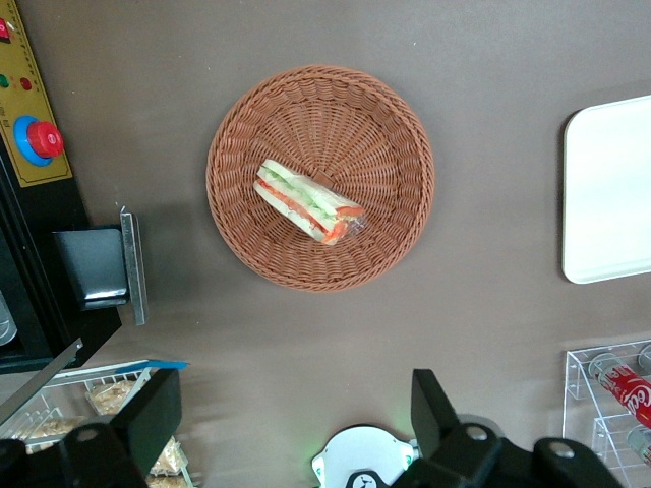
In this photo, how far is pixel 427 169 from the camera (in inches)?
19.71

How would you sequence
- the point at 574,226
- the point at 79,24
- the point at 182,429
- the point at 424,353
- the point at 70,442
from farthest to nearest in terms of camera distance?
1. the point at 182,429
2. the point at 424,353
3. the point at 574,226
4. the point at 79,24
5. the point at 70,442

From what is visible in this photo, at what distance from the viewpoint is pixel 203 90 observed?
20.42 inches

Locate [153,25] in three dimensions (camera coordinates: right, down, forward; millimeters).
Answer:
(-220, -281, 492)

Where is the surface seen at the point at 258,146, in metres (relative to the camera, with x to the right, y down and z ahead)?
(-0.093, -0.138, 0.530)

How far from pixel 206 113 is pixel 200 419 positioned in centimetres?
52.3

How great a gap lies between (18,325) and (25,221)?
12.5 centimetres

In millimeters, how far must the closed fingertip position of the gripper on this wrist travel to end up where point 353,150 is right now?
411

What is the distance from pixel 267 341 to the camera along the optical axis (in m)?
0.651

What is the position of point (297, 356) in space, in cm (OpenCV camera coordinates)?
(-5.2, 18.0, 66.2)

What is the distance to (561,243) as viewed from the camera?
600 millimetres

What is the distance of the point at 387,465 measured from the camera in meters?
0.642

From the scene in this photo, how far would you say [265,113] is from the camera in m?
0.508

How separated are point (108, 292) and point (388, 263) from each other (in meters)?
0.387

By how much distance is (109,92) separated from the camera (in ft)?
1.696

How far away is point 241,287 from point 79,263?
0.220 meters

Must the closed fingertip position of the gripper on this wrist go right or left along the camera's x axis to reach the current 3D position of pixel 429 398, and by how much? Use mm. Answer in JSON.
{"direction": "right", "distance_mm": 44}

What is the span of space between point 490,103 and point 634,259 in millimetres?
342

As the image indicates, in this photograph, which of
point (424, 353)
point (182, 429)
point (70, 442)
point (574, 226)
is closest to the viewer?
point (70, 442)

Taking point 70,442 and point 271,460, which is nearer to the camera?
point 70,442

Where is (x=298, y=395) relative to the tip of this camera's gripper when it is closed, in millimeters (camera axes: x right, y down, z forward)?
(-40, 205, 527)

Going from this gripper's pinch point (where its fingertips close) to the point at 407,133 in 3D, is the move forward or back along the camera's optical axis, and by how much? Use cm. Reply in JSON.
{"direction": "forward", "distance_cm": 32.9}

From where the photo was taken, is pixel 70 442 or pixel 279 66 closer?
pixel 70 442

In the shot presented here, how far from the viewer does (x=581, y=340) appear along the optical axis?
2.167ft

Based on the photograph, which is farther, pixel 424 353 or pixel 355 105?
pixel 424 353

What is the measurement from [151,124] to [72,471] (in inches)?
20.72

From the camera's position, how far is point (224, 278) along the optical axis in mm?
611
